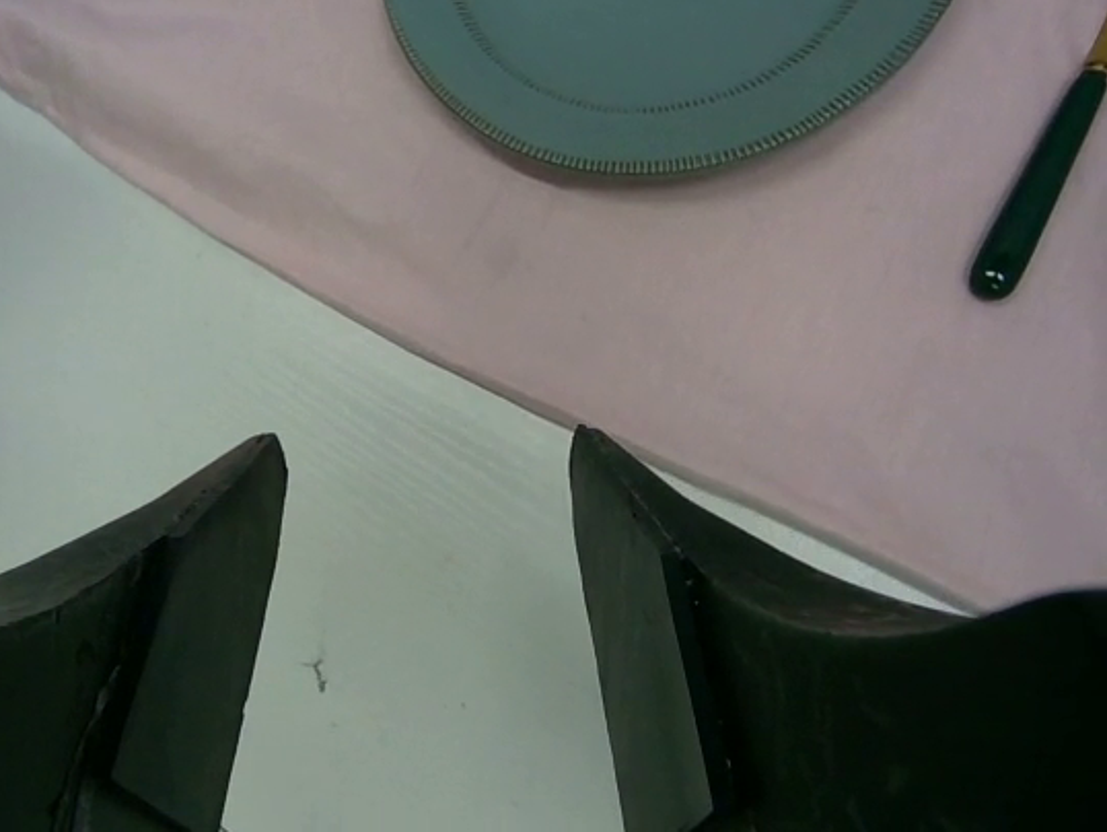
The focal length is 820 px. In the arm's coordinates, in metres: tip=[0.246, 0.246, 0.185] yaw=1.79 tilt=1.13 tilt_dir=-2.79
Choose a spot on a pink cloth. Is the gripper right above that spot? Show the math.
Pink cloth: pixel (768, 326)
Where the gripper would land: (560, 495)
Offset right in the picture ≈ 0.076 m
Offset up in the picture ≈ 0.056 m
Picture right, in the arm's axes = (cos(yaw), sin(yaw)) = (cos(1.79), sin(1.79)) = (-0.217, 0.976)
Picture up, in the arm's axes = (-sin(yaw), cos(yaw)) = (-0.976, -0.217)
Move = offset right × picture right + offset up × picture up = 0.076 × (-0.217, 0.976) + 0.056 × (-0.976, -0.217) = (-0.071, 0.062) m
New position = tip + move = (0.246, 0.246) + (-0.071, 0.062) = (0.175, 0.308) m
Length of the move = √((-0.071)² + 0.062²) = 0.094 m
Lined up (within 0.02 m)? 0.094 ≥ 0.02, so no
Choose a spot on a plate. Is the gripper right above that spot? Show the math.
Plate: pixel (630, 9)
Where the gripper would land: (560, 495)
Offset right in the picture ≈ 0.037 m
Offset up in the picture ≈ 0.181 m
Picture right, in the arm's axes = (cos(yaw), sin(yaw)) = (cos(1.79), sin(1.79)) = (-0.217, 0.976)
Picture up, in the arm's axes = (-sin(yaw), cos(yaw)) = (-0.976, -0.217)
Move = offset right × picture right + offset up × picture up = 0.037 × (-0.217, 0.976) + 0.181 × (-0.976, -0.217) = (-0.185, -0.003) m
New position = tip + move = (0.246, 0.246) + (-0.185, -0.003) = (0.061, 0.243) m
Length of the move = √((-0.185)² + (-0.003)²) = 0.185 m
Lined up (within 0.02 m)? 0.185 ≥ 0.02, so no
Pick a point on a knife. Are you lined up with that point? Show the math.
Knife: pixel (1011, 244)
Where the gripper would land: (560, 495)
Offset right in the picture ≈ 0.152 m
Offset up in the picture ≈ 0.076 m
Picture right, in the arm's axes = (cos(yaw), sin(yaw)) = (cos(1.79), sin(1.79)) = (-0.217, 0.976)
Picture up, in the arm's axes = (-sin(yaw), cos(yaw)) = (-0.976, -0.217)
Move = offset right × picture right + offset up × picture up = 0.152 × (-0.217, 0.976) + 0.076 × (-0.976, -0.217) = (-0.107, 0.132) m
New position = tip + move = (0.246, 0.246) + (-0.107, 0.132) = (0.139, 0.378) m
Length of the move = √((-0.107)² + 0.132²) = 0.170 m
Lined up (within 0.02 m)? 0.170 ≥ 0.02, so no
